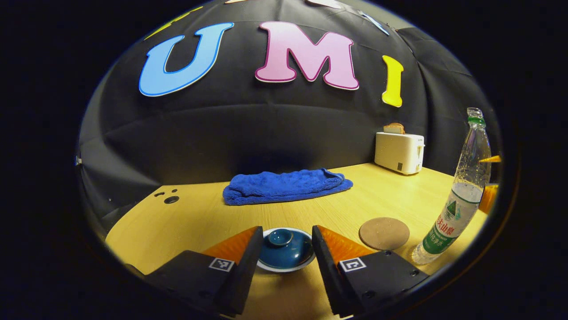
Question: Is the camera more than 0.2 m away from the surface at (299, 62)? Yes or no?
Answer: Yes

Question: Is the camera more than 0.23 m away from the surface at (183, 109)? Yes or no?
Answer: Yes

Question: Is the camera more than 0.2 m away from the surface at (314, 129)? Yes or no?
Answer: Yes

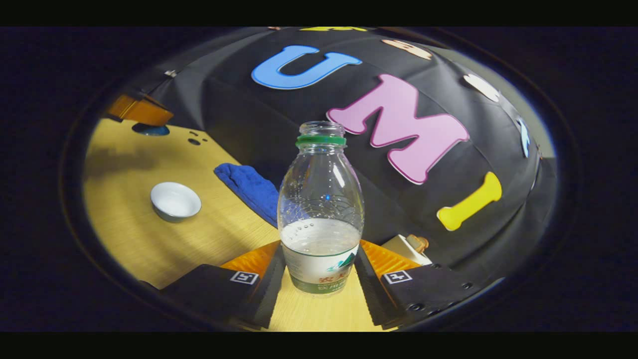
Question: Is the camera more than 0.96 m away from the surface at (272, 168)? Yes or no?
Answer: No

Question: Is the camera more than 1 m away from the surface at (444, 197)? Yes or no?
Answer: No

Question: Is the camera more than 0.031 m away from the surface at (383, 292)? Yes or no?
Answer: Yes

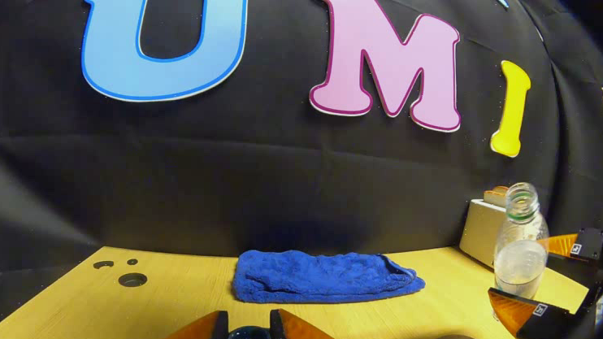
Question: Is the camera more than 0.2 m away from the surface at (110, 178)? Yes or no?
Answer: Yes

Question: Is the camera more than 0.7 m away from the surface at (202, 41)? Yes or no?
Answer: No

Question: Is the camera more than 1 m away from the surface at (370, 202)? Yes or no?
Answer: No

